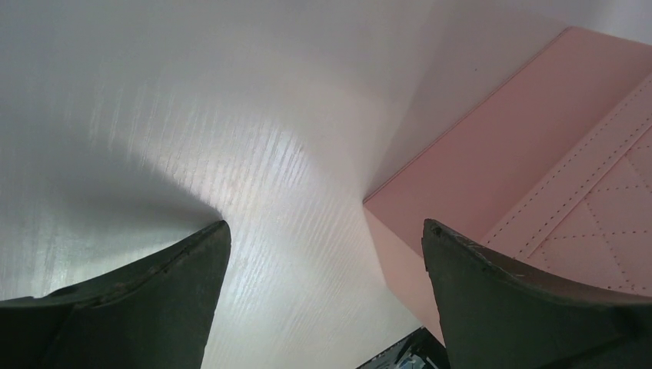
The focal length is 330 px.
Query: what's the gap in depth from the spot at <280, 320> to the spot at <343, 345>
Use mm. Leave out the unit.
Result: 135
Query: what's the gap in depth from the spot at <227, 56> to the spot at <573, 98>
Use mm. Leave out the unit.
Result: 101
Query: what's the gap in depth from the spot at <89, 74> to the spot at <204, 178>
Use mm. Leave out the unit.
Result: 42
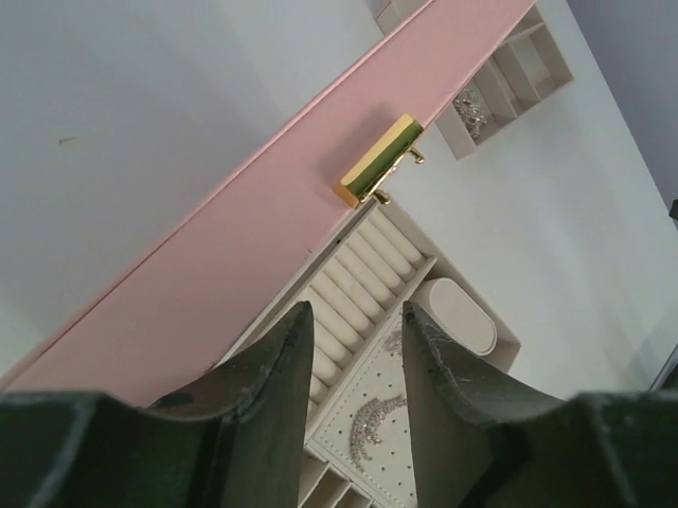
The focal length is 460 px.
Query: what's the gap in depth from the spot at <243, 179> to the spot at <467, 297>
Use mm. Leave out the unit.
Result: 219
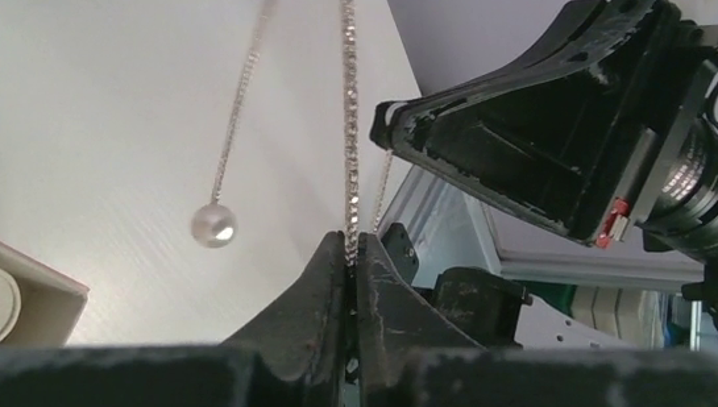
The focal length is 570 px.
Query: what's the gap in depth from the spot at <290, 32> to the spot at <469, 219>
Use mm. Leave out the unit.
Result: 312
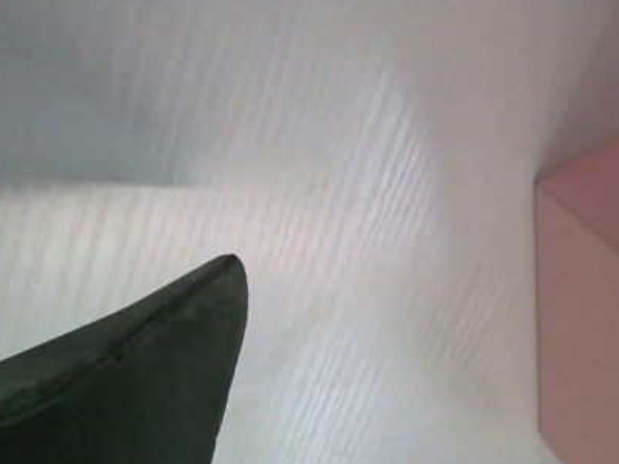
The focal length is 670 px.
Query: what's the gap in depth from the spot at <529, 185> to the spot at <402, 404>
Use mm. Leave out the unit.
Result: 42
